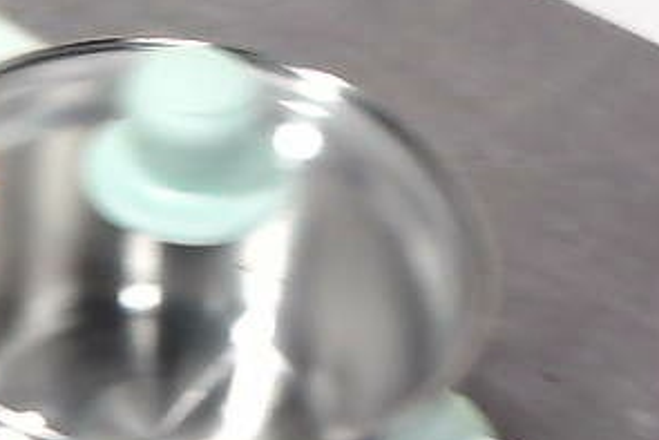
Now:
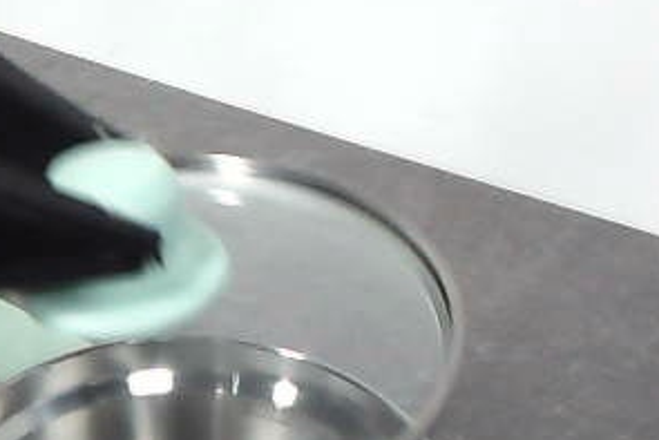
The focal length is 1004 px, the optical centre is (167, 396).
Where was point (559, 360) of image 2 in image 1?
[577, 177]
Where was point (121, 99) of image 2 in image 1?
out of view
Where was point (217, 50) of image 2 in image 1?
out of view
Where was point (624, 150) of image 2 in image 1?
out of view
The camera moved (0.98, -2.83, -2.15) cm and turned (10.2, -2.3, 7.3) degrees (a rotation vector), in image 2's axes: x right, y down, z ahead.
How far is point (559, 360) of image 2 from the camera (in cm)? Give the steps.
In image 1: (577, 177)
Lens distortion: small
With the camera's turn undone = (577, 177) rotated by (-10.2, 2.3, -7.3) degrees = (593, 305)
Disparity in y = 305 - 360 = -55 px
Pixels from centre = 305 - 396 = -91 px
Depth = (focal length * move down - pixels from centre * move ahead) / disparity = (1004 * (-2.83) - (-91) * (-2.15)) / (-55) = (-2841.32 - 195.65) / (-55) = -3036.97 / (-55) = 55.2 cm
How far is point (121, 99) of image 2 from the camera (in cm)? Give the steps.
In image 1: out of view, so can't triangulate
Depth by eye ≈ 83.3 cm
